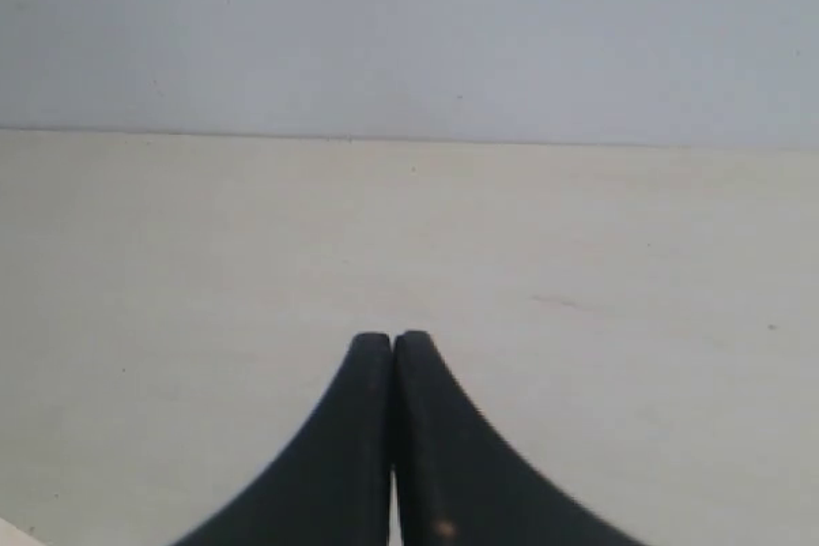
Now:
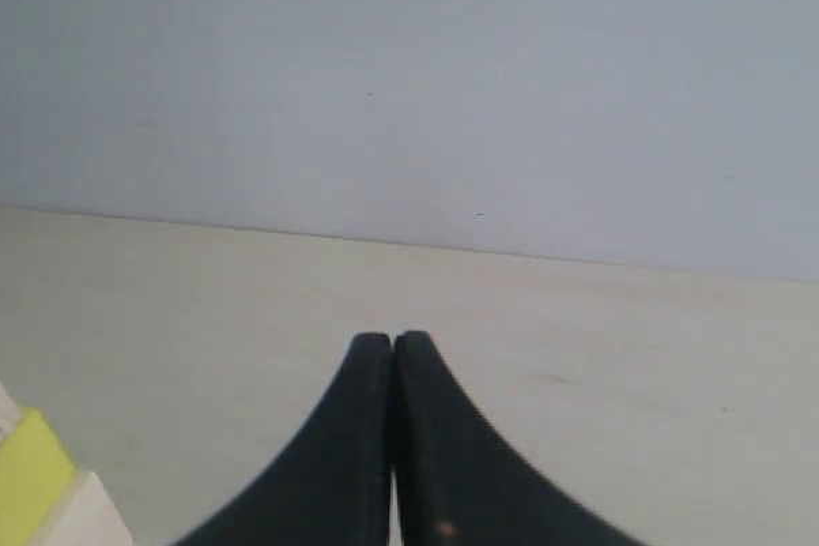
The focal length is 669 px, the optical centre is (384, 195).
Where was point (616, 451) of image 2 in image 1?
[639, 382]
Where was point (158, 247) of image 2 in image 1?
[68, 164]
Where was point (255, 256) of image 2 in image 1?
[185, 166]
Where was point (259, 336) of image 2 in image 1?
[194, 270]
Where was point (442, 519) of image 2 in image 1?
on the gripper
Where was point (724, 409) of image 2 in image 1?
[772, 314]
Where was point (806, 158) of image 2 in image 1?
out of view
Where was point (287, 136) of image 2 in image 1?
[194, 12]
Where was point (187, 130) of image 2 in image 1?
[66, 14]
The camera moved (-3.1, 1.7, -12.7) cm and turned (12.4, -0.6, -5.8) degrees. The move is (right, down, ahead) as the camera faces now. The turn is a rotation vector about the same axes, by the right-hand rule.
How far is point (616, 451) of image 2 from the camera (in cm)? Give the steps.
Same point in image 1: (639, 382)
Lens distortion: small
Corrected for the turn = (639, 382) rotated by (-12.4, 0.6, 5.8) degrees = (642, 581)
Disparity in y = 581 - 451 = 130 px
Pixels from centre = 581 - 195 = 386 px
Depth = (focal length * move down - pixels from centre * move ahead) / disparity = (669 * 1.7 - 386 * (-12.7)) / 130 = (1137.3 - (-4902.2)) / 130 = 6039.5 / 130 = 46.5 cm
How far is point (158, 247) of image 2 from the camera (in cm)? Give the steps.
Same point in image 1: (68, 164)
Lens distortion: small
Corrected for the turn = (68, 164) rotated by (-12.4, 0.6, 5.8) degrees = (71, 278)
Disparity in x = 71 - 158 = -87 px
Pixels from centre = 71 - 384 = -313 px
Depth = (focal length * move right - pixels from centre * move ahead) / disparity = (669 * (-3.1) - (-313) * (-12.7)) / (-87) = (-2073.9 - 3975.1) / (-87) = -6049 / (-87) = 69.5 cm
